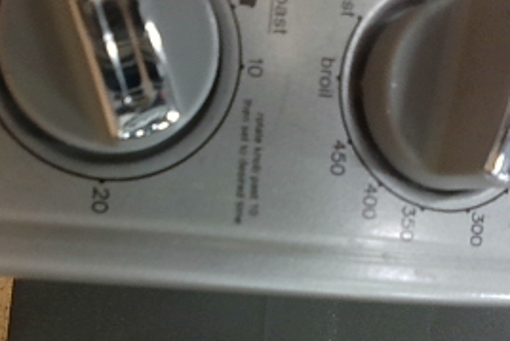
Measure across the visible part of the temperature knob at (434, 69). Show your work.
Actual size ≈ 3.3 cm
Edge pixels: (434, 0), (434, 189)
Apparent size = 189 - 0 = 189 px
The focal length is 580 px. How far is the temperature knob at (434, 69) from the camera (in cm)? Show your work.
Depth = focal length * actual size / apparent size = 580 * 3.3 / 189 = 10.1 cm
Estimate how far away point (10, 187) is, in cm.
9.4
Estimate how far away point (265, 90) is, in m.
0.100
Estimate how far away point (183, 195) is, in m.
0.098
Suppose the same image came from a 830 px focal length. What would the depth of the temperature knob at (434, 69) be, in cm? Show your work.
Depth = focal length * actual size / apparent size = 830 * 3.3 / 189 = 14.5 cm
